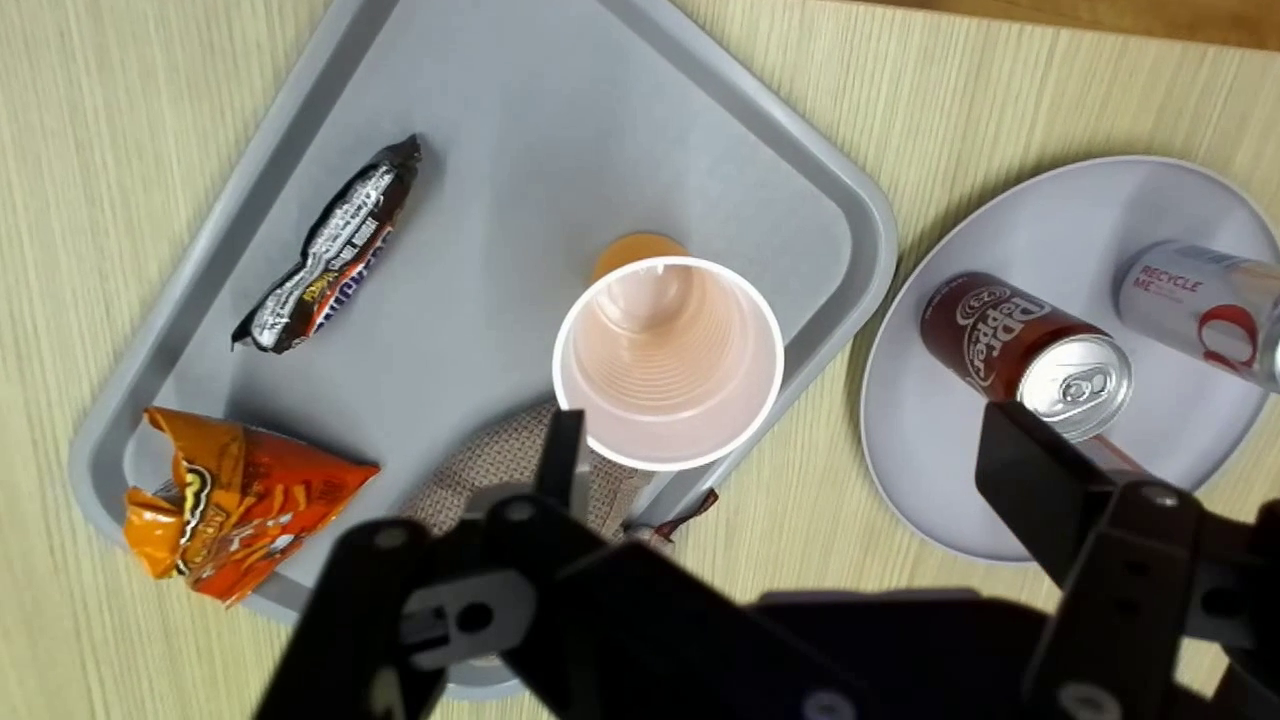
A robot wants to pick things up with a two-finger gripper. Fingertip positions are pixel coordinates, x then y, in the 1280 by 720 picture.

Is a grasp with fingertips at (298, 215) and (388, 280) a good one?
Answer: Yes

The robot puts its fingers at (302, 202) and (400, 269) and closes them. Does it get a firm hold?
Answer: Yes

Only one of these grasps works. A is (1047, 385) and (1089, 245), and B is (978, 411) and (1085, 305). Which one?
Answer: B

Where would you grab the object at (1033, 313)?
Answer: [[1031, 428], [1038, 292]]

